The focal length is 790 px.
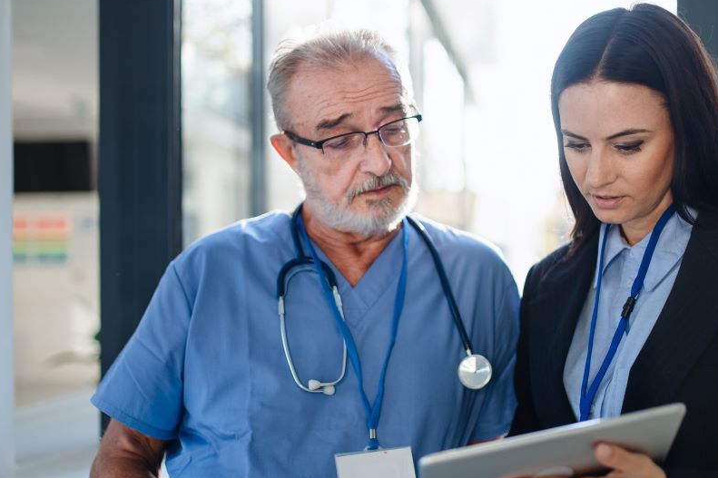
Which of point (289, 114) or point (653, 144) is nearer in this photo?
point (653, 144)

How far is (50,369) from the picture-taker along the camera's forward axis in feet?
22.4

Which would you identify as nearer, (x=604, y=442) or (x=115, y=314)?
(x=604, y=442)

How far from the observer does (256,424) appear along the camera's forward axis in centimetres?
132

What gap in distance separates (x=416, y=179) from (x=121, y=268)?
95 cm

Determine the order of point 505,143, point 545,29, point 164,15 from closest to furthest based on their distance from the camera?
point 164,15
point 545,29
point 505,143

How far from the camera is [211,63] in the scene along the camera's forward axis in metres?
3.49

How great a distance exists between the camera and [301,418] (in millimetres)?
1324

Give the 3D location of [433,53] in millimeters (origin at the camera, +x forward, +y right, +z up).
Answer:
(6847, 649, 1604)

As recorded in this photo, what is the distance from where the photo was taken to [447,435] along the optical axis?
1.35 metres

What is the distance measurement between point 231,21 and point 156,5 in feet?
4.88

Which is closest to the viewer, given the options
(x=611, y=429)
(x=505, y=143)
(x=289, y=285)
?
(x=611, y=429)

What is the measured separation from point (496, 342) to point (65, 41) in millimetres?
4577

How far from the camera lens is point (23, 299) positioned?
7.43 metres

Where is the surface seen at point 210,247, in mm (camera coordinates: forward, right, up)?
(1479, -277, -16)

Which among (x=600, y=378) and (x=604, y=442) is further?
(x=600, y=378)

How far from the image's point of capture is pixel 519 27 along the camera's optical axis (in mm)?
5071

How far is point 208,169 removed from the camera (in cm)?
373

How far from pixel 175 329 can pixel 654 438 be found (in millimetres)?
873

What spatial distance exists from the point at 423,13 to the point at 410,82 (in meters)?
4.95

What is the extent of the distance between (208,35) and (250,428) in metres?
2.43

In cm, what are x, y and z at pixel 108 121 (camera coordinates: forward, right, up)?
(209, -65, 31)

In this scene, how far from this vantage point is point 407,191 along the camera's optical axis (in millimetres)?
1448
